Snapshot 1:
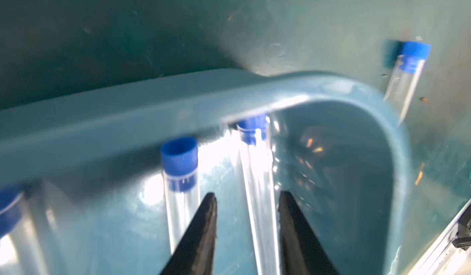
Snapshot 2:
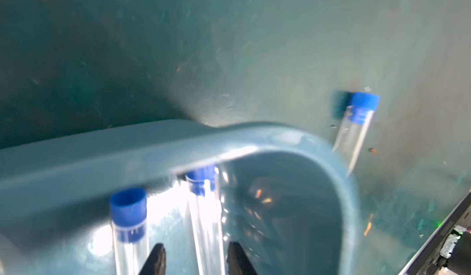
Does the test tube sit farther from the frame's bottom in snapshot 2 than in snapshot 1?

no

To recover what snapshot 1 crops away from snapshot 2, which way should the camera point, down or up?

up

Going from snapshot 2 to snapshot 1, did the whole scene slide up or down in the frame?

up

